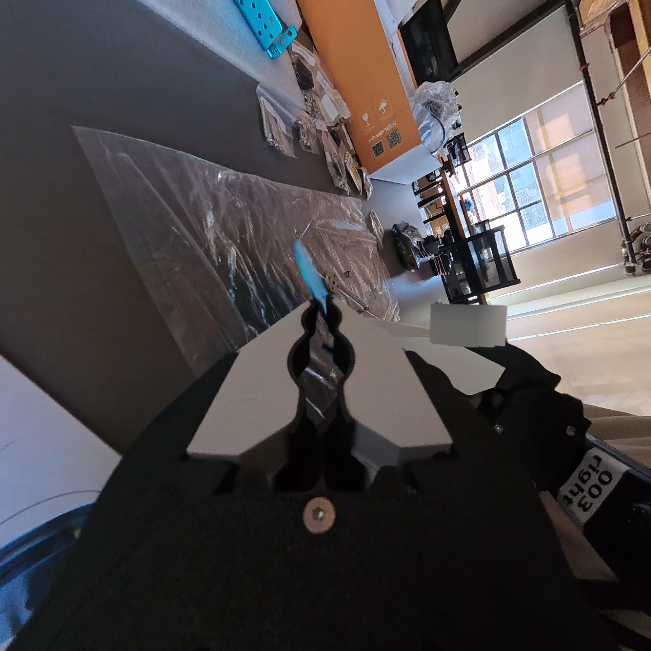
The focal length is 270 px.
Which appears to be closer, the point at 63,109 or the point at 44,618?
the point at 44,618

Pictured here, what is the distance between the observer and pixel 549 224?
4891mm

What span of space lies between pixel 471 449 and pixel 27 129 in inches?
7.11

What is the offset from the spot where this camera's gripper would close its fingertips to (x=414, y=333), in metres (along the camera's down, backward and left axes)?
(0.019, -0.007, -0.052)

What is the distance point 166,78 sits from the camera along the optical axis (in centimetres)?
15.8

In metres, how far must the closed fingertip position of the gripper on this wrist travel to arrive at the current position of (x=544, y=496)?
0.250

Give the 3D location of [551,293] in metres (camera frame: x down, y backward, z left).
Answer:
(-0.568, -4.839, -4.010)

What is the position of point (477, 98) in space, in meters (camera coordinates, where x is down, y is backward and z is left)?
(-4.041, -4.855, -2.703)

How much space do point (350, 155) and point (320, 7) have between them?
0.193 metres

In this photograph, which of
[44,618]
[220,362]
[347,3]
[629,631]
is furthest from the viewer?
[347,3]

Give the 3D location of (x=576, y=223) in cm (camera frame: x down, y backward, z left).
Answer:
(-176.6, -471.8, -434.3)

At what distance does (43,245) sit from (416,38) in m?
2.481

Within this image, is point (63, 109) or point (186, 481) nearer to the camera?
point (186, 481)

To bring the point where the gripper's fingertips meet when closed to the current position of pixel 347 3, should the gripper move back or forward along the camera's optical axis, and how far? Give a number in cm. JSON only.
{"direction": "forward", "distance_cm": 18.9}

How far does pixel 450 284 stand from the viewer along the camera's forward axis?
2.226m

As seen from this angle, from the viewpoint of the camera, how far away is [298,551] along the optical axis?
4.5 cm

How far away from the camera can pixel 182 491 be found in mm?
57

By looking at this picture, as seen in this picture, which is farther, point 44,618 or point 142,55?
point 142,55

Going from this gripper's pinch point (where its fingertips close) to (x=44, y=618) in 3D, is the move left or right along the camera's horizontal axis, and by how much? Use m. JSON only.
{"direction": "left", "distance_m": 0.043}

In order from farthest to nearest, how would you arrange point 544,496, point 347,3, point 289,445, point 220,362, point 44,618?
point 347,3
point 544,496
point 220,362
point 289,445
point 44,618

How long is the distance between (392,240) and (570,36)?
6.724 meters

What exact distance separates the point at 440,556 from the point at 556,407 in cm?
16.1

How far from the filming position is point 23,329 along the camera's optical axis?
0.088 m

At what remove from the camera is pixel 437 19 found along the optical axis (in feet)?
5.320

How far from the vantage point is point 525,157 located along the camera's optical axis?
15.870 feet

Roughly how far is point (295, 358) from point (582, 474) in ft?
0.578

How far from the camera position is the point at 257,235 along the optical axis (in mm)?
188
